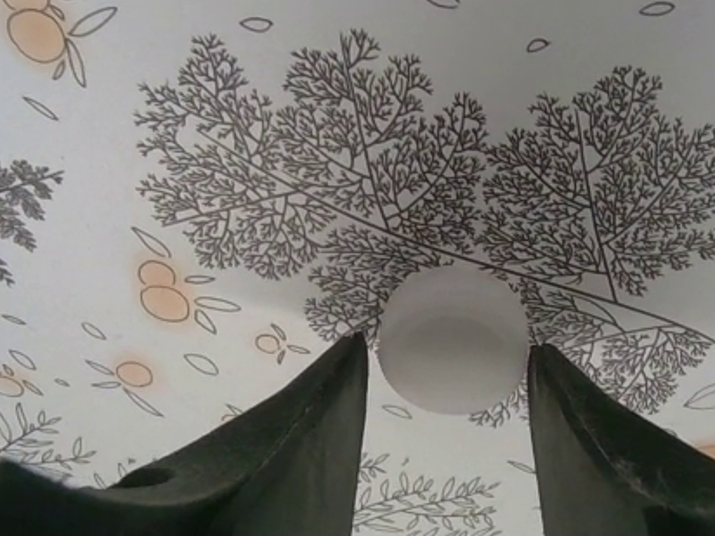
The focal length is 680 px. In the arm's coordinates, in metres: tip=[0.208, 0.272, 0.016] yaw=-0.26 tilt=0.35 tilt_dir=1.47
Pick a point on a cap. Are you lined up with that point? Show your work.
Cap: pixel (452, 340)
Going straight down, the gripper lands at: (446, 353)
Error right in the picture ≈ 0.002 m
Error up in the picture ≈ 0.008 m
Picture right, in the arm's axes = (cos(yaw), sin(yaw)) = (cos(-0.26), sin(-0.26)) = (0.966, -0.257)
Picture up, in the arm's axes = (-sin(yaw), cos(yaw)) = (0.257, 0.966)
Move = error right × picture right + error up × picture up = 0.002 × (0.966, -0.257) + 0.008 × (0.257, 0.966) = (0.004, 0.007) m
Target = tip + move = (0.208, 0.272) + (0.004, 0.007) = (0.212, 0.279) m
Length of the move = √(0.004² + 0.007²) = 0.008 m
Lined up (within 0.02 m)? 0.008 < 0.02, so yes
